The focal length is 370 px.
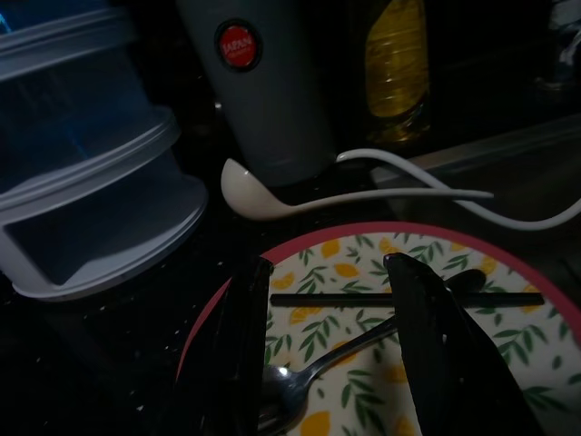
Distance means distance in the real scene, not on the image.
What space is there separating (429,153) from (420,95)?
6.9cm

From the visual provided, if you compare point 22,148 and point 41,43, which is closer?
point 41,43

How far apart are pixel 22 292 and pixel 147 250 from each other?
4.58 inches

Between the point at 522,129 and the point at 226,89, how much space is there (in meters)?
0.322

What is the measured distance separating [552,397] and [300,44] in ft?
1.073

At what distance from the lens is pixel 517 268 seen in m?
0.217

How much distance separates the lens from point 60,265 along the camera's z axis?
1.098 ft

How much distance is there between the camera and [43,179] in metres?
0.297

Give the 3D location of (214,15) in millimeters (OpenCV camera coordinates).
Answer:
(-69, -175, 322)

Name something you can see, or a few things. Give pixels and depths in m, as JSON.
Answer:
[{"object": "spoon", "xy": [300, 381], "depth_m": 0.195}]

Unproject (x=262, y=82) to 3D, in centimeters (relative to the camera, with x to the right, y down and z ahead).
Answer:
(-3.0, -12.7, 34.9)

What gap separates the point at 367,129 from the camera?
45.0cm

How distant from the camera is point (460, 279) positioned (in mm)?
223

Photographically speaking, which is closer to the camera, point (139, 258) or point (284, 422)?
point (284, 422)

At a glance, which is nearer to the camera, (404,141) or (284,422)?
(284,422)

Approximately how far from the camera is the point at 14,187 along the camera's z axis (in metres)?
0.297

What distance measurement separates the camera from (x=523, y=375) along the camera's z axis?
17.2 cm

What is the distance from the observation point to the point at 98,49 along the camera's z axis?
29.2 cm
